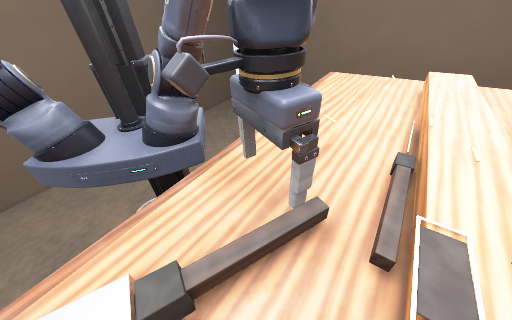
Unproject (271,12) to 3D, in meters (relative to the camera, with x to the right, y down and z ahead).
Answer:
(0.012, -0.117, 0.156)

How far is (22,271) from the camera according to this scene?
42.67 inches

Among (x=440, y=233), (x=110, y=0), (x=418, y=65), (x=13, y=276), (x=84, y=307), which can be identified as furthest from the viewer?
(x=418, y=65)

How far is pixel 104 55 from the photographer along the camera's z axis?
1.733 feet

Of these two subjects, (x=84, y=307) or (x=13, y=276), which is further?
(x=13, y=276)

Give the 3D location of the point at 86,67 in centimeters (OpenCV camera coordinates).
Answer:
(-134.5, -73.4, 156.6)

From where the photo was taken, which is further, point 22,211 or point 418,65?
point 418,65

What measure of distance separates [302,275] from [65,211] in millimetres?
1832

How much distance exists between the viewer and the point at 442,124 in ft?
1.500

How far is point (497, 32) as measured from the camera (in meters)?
1.458

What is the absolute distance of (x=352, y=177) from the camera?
43.3 cm

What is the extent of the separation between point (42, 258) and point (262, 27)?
171.6cm

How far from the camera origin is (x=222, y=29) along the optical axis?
2534 mm

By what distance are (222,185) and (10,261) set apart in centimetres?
159.7

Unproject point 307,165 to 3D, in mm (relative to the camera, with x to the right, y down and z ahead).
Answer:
(52, 6, 198)

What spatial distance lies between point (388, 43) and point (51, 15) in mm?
2664

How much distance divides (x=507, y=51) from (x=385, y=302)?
2.333m

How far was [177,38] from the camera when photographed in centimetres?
41.7

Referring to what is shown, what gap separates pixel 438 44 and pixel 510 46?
0.422 m

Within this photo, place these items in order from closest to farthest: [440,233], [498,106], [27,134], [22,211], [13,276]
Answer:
1. [440,233]
2. [27,134]
3. [498,106]
4. [13,276]
5. [22,211]

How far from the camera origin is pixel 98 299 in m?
0.222

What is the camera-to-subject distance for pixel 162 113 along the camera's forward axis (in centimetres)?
51.0

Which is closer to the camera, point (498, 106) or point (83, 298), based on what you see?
point (83, 298)
